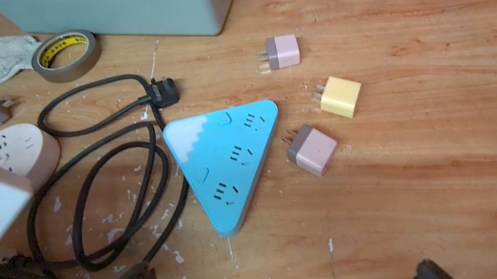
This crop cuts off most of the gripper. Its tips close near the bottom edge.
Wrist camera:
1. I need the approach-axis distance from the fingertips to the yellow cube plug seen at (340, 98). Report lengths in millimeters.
250 mm
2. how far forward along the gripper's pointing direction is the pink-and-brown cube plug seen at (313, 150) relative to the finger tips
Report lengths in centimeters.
19.6 cm
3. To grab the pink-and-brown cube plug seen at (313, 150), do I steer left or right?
Right
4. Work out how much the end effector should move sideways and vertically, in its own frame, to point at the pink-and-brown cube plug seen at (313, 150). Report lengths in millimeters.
Right: 32 mm; down: 74 mm
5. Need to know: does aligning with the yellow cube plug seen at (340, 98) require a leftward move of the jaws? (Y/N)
N
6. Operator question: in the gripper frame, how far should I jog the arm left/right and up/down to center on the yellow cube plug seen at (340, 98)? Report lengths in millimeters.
Right: 68 mm; down: 36 mm
